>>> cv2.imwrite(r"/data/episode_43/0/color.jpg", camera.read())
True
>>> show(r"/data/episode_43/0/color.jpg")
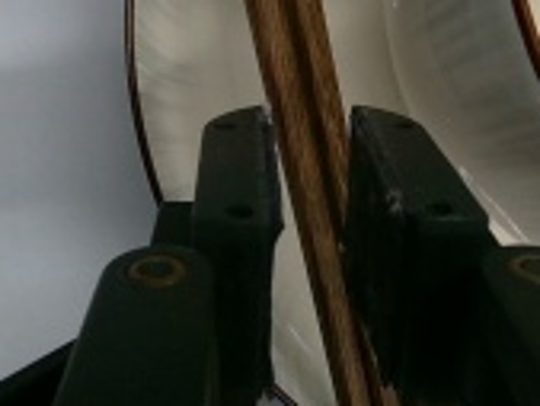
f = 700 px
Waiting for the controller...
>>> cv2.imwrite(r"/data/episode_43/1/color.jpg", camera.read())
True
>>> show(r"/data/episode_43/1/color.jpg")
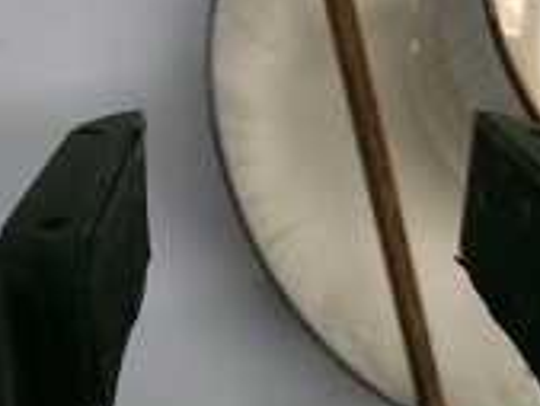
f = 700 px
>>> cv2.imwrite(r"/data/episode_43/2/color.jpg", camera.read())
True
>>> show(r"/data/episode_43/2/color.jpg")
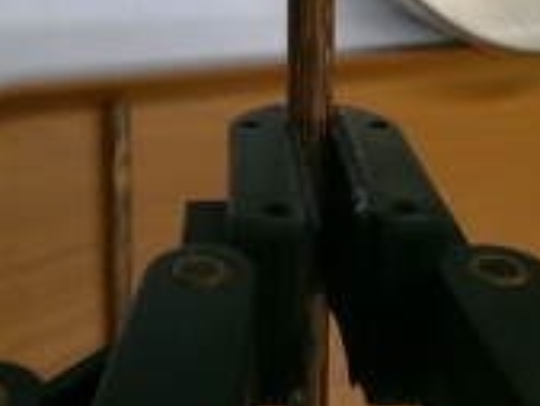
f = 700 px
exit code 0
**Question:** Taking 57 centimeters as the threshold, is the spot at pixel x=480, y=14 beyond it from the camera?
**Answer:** No.

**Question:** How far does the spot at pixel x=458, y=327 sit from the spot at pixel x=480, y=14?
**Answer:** 20 centimeters.

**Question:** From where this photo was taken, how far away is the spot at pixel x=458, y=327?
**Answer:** 7 centimeters.

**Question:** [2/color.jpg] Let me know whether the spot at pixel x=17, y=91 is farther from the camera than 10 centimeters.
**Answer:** Yes.

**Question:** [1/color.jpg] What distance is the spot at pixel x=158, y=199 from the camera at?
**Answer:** 17 centimeters.

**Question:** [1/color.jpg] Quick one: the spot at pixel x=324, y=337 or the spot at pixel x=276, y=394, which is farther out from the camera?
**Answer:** The spot at pixel x=276, y=394.

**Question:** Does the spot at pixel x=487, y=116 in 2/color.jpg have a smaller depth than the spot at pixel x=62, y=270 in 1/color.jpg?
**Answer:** No.

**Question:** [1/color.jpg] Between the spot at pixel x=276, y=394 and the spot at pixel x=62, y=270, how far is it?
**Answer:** 11 centimeters.

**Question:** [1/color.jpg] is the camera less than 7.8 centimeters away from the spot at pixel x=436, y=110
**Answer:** No.

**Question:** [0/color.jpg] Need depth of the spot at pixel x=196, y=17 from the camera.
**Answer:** 13 centimeters.

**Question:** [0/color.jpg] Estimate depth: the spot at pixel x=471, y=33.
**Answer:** 10 centimeters.

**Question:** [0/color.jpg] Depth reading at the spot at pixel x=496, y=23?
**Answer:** 10 centimeters.

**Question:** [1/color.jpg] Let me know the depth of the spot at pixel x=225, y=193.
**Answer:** 18 centimeters.

